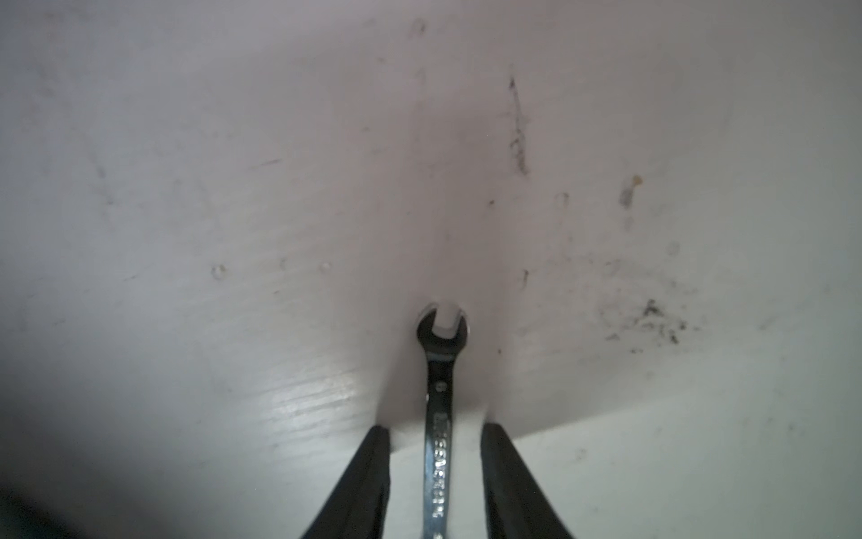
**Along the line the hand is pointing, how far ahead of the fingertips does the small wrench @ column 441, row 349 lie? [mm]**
5 mm

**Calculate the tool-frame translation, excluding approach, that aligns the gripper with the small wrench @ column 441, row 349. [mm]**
2 mm right / 29 mm up

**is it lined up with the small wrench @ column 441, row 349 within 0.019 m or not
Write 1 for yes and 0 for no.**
0

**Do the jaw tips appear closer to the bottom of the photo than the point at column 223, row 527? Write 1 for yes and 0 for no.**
0

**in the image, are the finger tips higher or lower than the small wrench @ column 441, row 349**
lower

